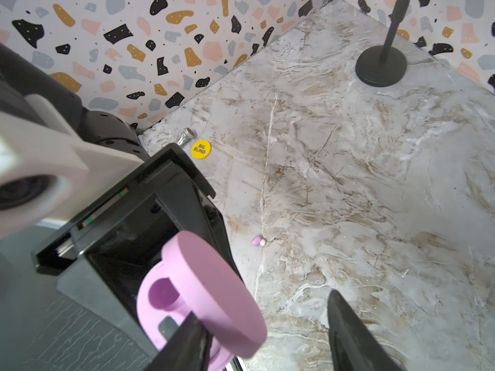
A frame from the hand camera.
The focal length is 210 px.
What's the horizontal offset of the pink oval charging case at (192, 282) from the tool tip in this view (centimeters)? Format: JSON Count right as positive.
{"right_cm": -3.0}
